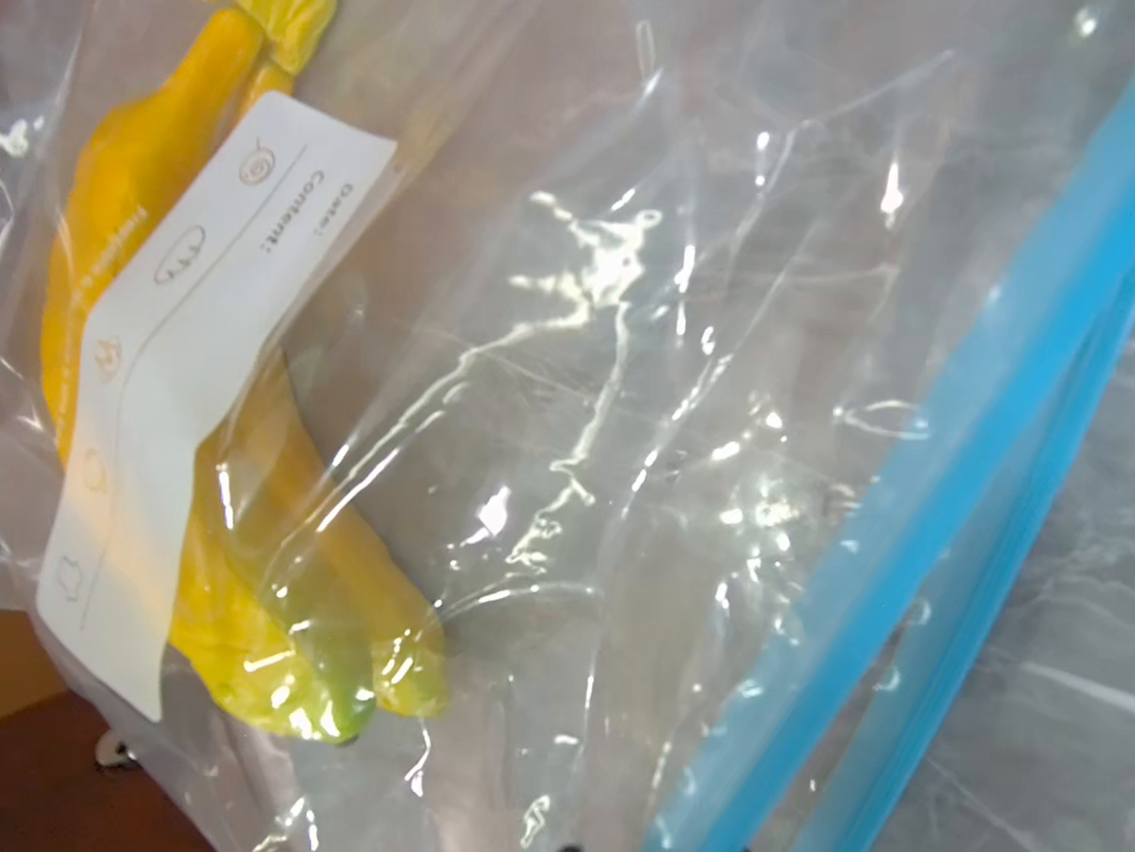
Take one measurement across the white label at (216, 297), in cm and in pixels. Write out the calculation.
Physical size ≈ 13.9 cm
Edge pixels: (69, 649), (299, 103)
Apparent size = √((299 − 69)² + (649 − 103)²) = 592 px
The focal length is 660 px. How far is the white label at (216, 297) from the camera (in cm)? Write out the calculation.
Distance from the camera = focal length × physical size ÷ apparent size = 660 × 13.9 ÷ 592 = 15.5 cm
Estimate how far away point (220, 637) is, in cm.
15.3
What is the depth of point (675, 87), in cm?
13.3
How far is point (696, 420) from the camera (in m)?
0.132
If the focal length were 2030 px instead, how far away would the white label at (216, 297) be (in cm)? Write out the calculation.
Distance from the camera = focal length × physical size ÷ apparent size = 2030 × 13.9 ÷ 592 = 47.7 cm
